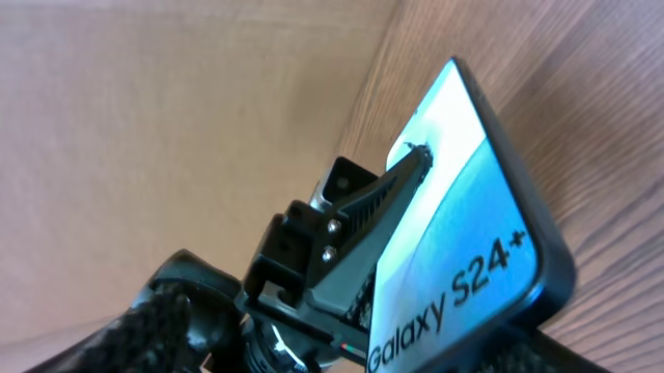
sideways alignment to the phone - 3.7 cm right.
the phone up/down from approach axis (gripper frame) - 1.8 cm up.
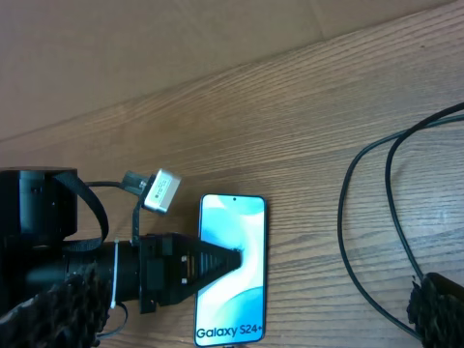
sideways alignment to the phone - 4.2 cm left.
the phone up/down from approach axis (gripper frame) - 20.0 cm down.
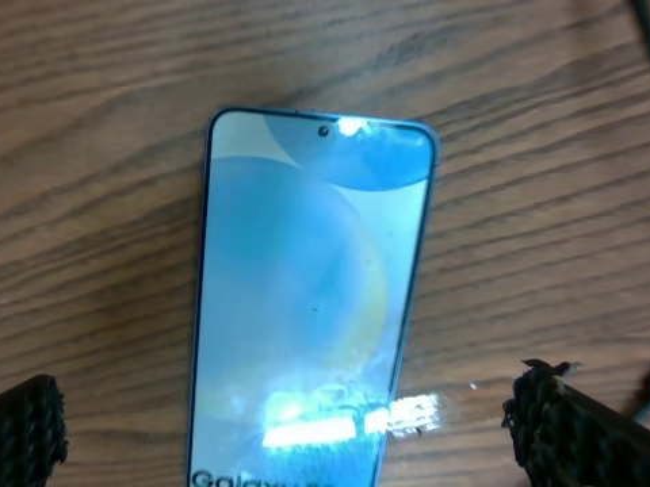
sideways alignment to the phone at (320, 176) - 1.6 cm right.
the phone up/down from approach axis (gripper frame) - 2.8 cm up.
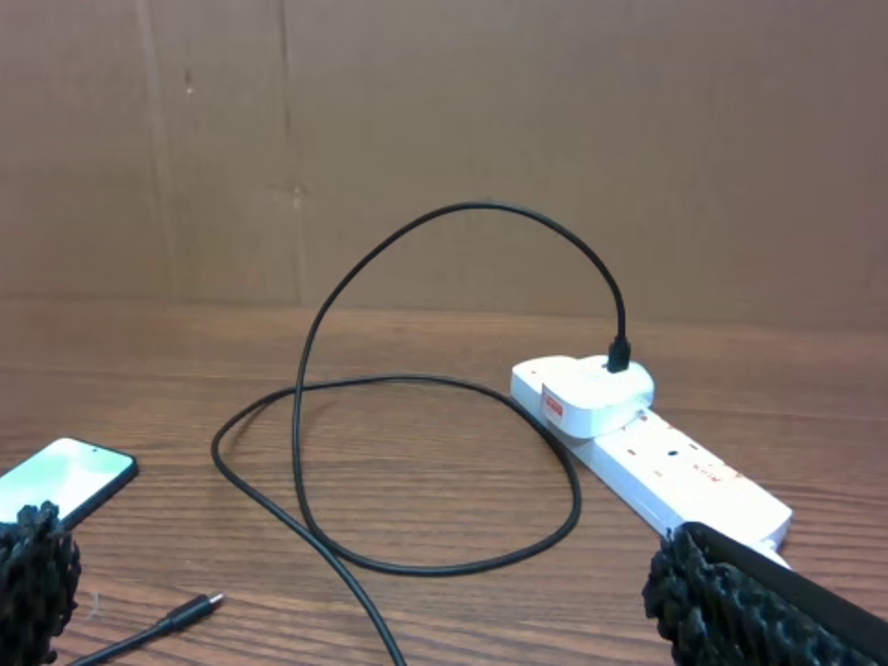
sideways alignment to the phone - 20.1 cm left.
